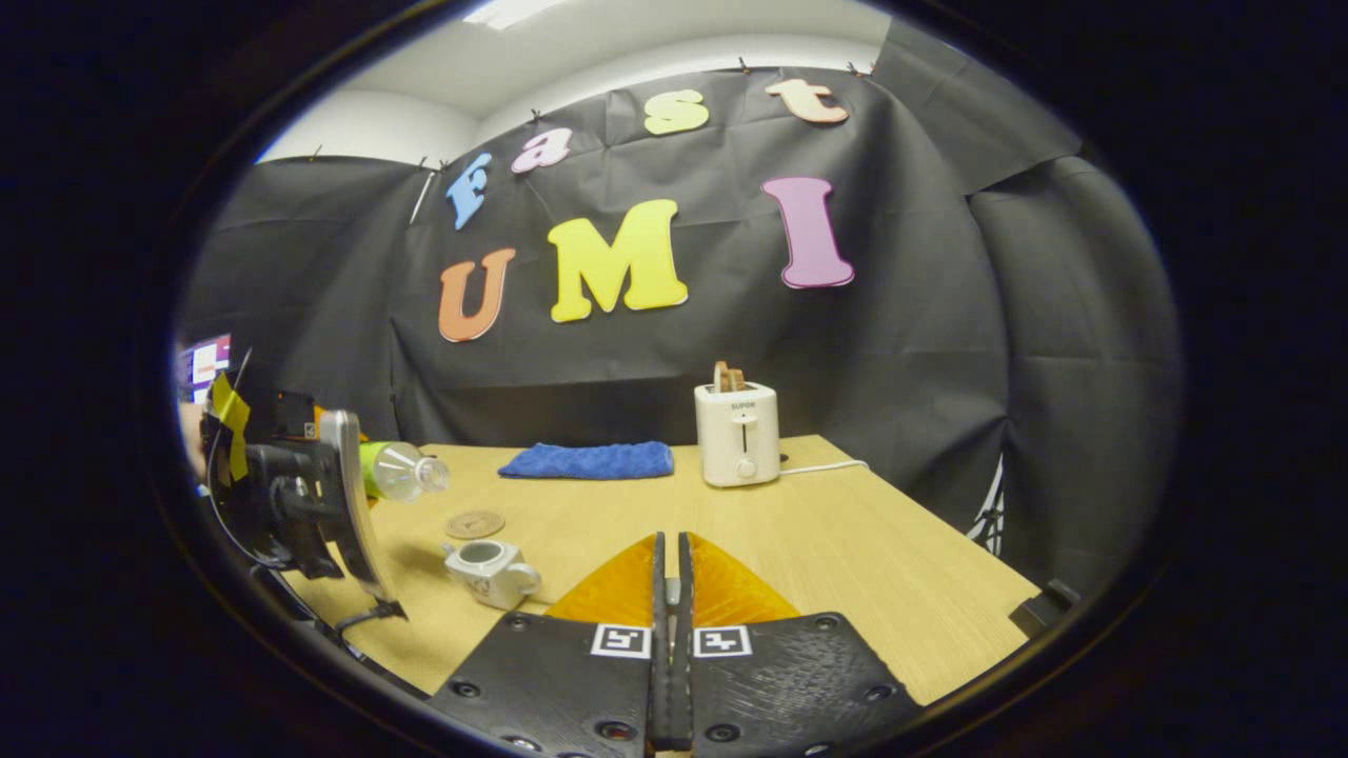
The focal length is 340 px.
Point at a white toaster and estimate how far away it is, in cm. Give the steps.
Position in the image: (737, 414)
Opposite edges: (697, 437), (777, 432)
Apparent size = √((777 − 697)² + (437 − 432)²) = 80 px
Real size ≈ 12.5 cm
Depth = focal length × real size ÷ apparent size = 340 × 12.5 ÷ 80 = 53.1 cm
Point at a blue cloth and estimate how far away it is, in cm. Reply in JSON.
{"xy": [615, 461], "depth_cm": 64.9}
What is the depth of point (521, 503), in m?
0.47
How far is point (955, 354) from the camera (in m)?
0.54
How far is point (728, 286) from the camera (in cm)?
69.6
